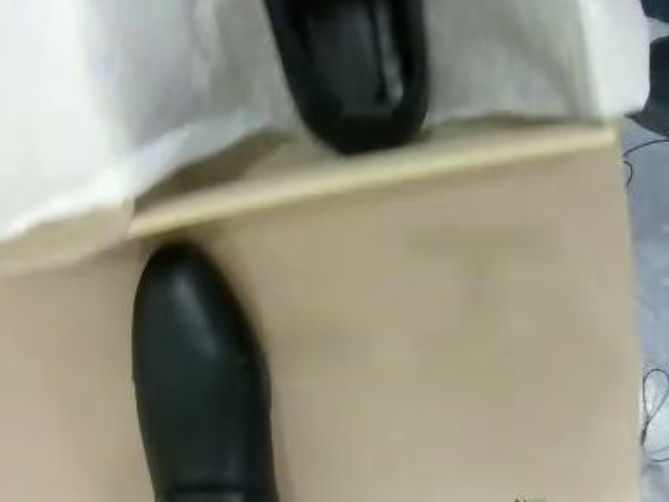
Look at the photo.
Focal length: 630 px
Along the camera's viewing axis, the spot at pixel [232, 100] is 36.3 cm out.
In the real scene, the spot at pixel [232, 100] and the spot at pixel [312, 368] are separated by 17.2 cm, point to point.
Between the spot at pixel [438, 62] and the spot at pixel [358, 209], the distance is 9.9 cm.
